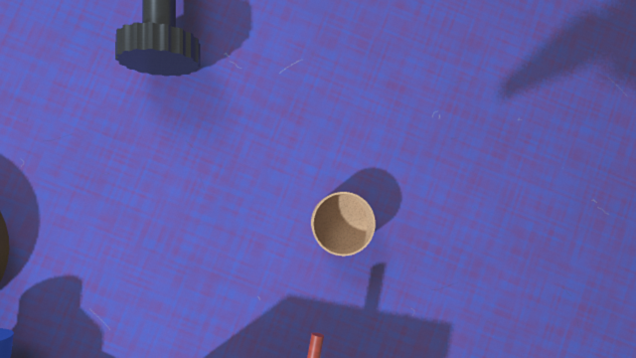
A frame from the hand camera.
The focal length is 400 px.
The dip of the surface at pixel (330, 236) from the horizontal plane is 0°.
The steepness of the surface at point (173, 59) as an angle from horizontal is 90°.
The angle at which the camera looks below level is 85°.
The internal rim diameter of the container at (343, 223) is 3.7 cm.
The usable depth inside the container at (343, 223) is 1.9 cm.
